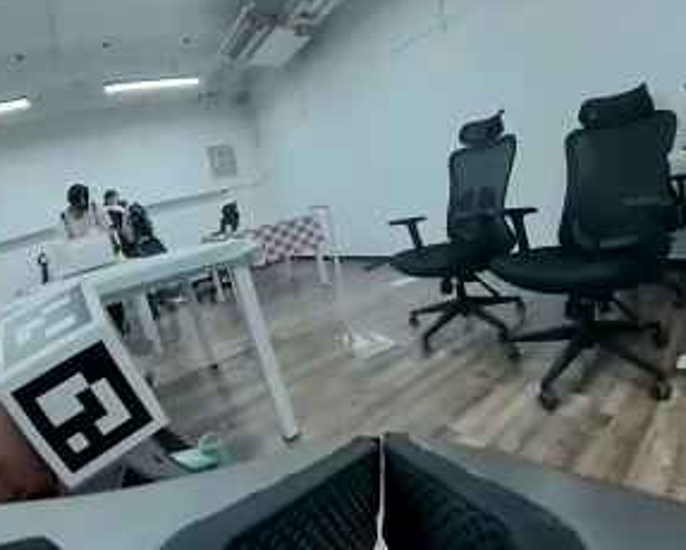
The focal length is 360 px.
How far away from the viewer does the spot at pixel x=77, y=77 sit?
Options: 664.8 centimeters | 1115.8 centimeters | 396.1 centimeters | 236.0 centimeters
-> 396.1 centimeters
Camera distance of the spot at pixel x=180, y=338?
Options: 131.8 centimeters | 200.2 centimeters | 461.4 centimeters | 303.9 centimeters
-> 303.9 centimeters
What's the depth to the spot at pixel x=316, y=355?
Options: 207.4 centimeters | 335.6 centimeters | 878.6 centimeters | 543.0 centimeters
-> 207.4 centimeters
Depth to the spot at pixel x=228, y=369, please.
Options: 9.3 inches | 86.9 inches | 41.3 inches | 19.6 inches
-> 86.9 inches
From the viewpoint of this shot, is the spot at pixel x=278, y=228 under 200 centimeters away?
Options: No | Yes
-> No
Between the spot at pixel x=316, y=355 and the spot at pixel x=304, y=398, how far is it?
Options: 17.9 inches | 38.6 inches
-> 17.9 inches
